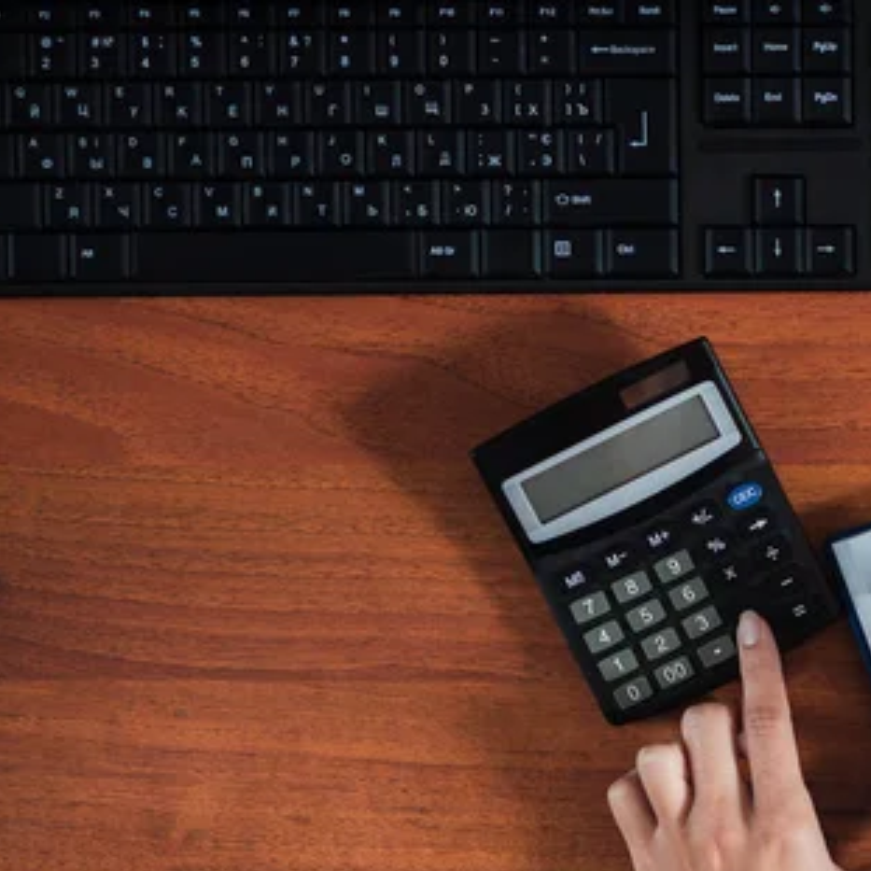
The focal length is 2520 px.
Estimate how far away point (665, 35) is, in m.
0.951
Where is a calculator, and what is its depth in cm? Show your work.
Location: (656, 530)
Opposite edges: (592, 387), (723, 681)
Span in pixels = √((723 − 592)² + (681 − 387)²) = 322 px
Actual span ≈ 12.2 cm
Distance = focal length × actual span ÷ span in pixels = 2520 × 12.2 ÷ 322 = 95.5 cm
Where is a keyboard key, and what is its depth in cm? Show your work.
Location: (273, 256)
Opposite edges: (133, 259), (413, 256)
Span in pixels = √((413 − 133)² + (259 − 256)²) = 280 px
Actual span ≈ 10.6 cm
Distance = focal length × actual span ÷ span in pixels = 2520 × 10.6 ÷ 280 = 95.4 cm
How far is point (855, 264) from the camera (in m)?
0.956
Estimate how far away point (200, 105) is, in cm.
95.0
